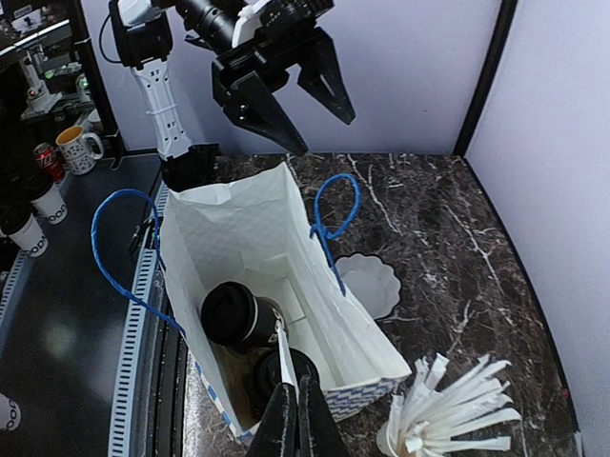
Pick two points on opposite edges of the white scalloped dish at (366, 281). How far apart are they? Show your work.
Physical size ≈ 12.3 cm
Opposite edges: (351, 255), (394, 307)
Size in pixels = sqrt((394 - 351)^2 + (307 - 255)^2) = 67 px
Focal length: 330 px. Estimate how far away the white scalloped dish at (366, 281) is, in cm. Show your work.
Depth = focal length * physical size / size in pixels = 330 * 12.3 / 67 = 60.6 cm
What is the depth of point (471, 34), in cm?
64.0
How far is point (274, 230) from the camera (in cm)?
48.2
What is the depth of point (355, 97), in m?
0.779
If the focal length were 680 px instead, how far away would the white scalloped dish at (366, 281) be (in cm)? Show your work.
Depth = focal length * physical size / size in pixels = 680 * 12.3 / 67 = 124.8 cm
